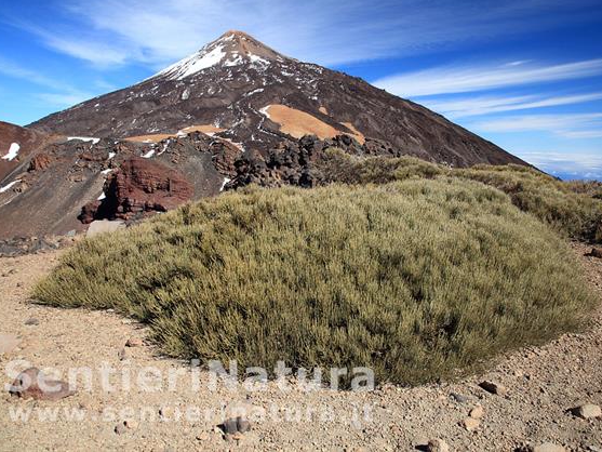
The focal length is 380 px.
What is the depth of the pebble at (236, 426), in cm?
270.5
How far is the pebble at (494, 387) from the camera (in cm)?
324.2
